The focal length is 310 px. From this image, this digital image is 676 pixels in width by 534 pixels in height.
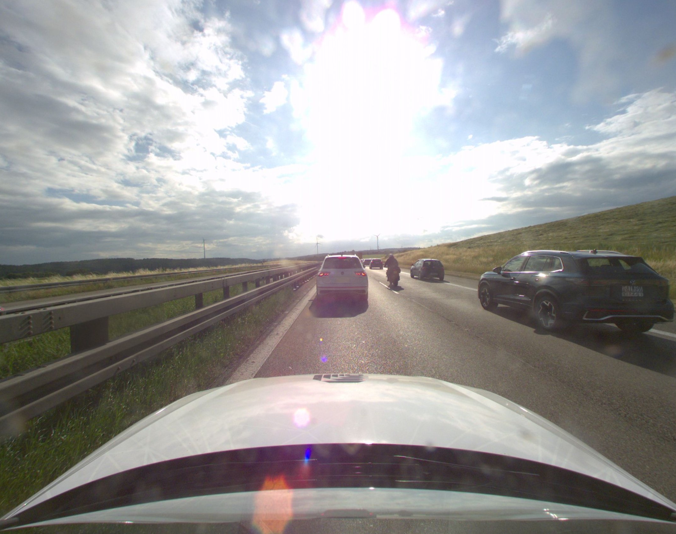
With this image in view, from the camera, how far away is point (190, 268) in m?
36.2

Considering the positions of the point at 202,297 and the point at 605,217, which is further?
the point at 605,217

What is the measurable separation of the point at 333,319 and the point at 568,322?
479cm

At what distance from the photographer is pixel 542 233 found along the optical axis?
5958cm

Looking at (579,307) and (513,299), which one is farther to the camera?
(513,299)

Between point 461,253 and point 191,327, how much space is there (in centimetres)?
5726

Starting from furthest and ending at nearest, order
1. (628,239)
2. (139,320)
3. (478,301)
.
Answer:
(628,239)
(478,301)
(139,320)

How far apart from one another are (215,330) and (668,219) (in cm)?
5495

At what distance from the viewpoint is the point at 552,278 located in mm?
6131

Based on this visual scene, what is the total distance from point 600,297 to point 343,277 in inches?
257

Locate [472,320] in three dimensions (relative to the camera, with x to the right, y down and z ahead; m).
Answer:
(3.15, 1.23, 7.30)

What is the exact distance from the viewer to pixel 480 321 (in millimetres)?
7174

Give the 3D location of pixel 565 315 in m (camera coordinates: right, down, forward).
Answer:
(4.22, 0.88, 5.80)

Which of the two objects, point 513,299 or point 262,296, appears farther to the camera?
point 262,296

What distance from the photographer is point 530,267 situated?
7.19 m

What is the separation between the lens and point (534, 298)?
6.75 metres

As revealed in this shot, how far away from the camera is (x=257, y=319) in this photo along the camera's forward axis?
697 cm

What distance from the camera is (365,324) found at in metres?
7.05

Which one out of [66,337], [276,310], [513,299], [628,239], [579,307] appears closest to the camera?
[66,337]

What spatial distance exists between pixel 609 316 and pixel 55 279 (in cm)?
2554

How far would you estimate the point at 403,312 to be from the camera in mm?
8543

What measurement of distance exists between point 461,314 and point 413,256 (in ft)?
238

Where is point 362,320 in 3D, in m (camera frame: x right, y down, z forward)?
(0.59, 1.26, 7.49)
